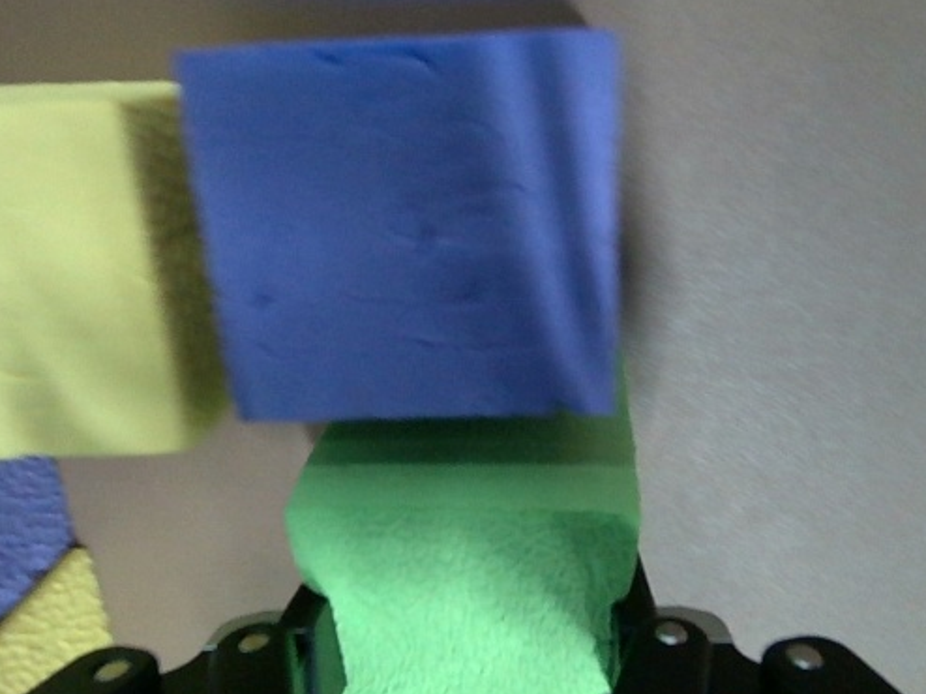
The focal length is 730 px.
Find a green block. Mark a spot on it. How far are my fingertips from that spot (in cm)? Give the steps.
Where the fingertips would meet: at (481, 563), depth ≈ 16.4 cm
Green block: at (469, 588), depth ≈ 12.4 cm
Ahead = object depth − fingertip depth = 12.4 − 16.4 = -4.0 cm
Right of the fingertips ≈ 0.1 cm
Down from the fingertips ≈ -1.0 cm
Straight-line distance = √(ahead² + right² + down²) = √((-4.0)² + 0.1² + (-1.0)²) = 4.1 cm
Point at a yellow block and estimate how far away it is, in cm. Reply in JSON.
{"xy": [38, 278], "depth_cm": 11.0}
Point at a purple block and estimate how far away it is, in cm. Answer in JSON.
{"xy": [403, 233], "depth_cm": 10.6}
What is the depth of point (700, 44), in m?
0.15
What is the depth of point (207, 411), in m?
0.12
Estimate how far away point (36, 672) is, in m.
0.18
